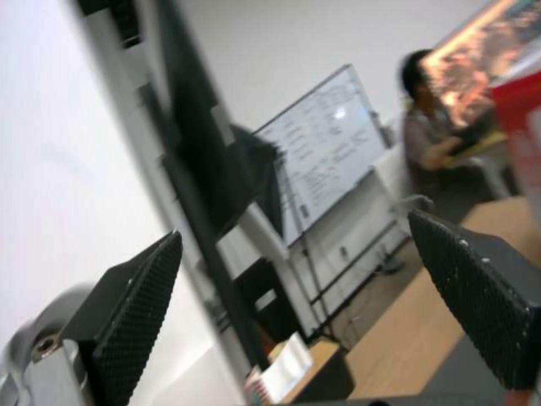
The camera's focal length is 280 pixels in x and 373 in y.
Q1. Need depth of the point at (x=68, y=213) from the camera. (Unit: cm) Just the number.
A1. 66.6

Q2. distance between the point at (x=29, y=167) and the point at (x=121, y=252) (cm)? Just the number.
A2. 25.5

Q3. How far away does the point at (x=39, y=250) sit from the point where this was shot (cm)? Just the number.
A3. 64.6

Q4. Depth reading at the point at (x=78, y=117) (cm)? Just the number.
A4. 67.4

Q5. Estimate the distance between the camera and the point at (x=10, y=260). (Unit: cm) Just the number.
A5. 62.1

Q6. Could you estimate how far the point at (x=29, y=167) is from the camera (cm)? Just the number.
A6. 64.1

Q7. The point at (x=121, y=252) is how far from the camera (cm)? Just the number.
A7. 69.2

